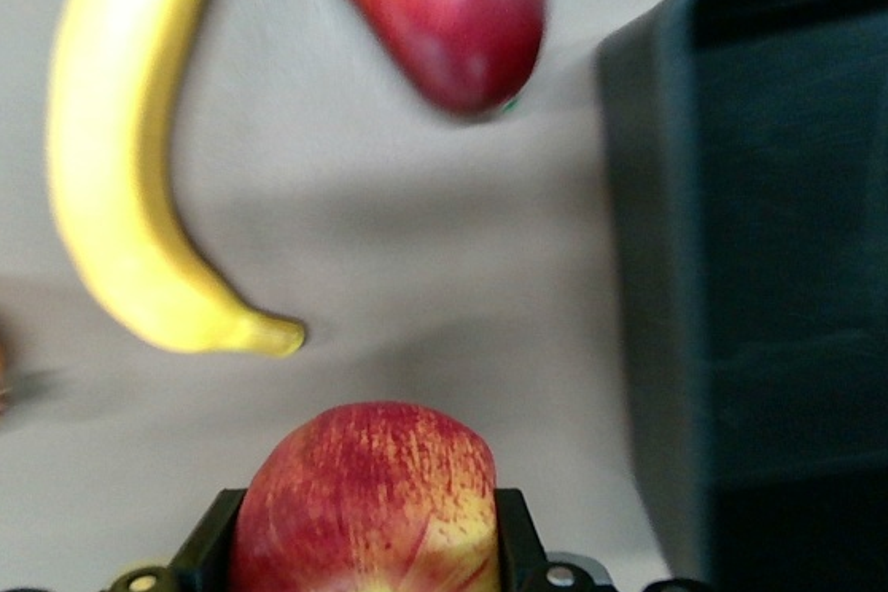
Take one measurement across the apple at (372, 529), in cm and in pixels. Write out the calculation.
Real span ≈ 6.0 cm
Edge pixels: (234, 529), (497, 529)
Span in the image = 497 - 234 = 263 px
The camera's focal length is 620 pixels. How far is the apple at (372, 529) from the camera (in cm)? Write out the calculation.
Distance from the camera = focal length × real span / span in the image = 620 × 6.0 / 263 = 14.1 cm
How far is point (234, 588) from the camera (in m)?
0.135
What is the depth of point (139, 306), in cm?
24.7
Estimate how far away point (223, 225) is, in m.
0.269
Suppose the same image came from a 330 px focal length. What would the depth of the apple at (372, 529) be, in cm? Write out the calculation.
Distance from the camera = focal length × real span / span in the image = 330 × 6.0 / 263 = 7.5 cm
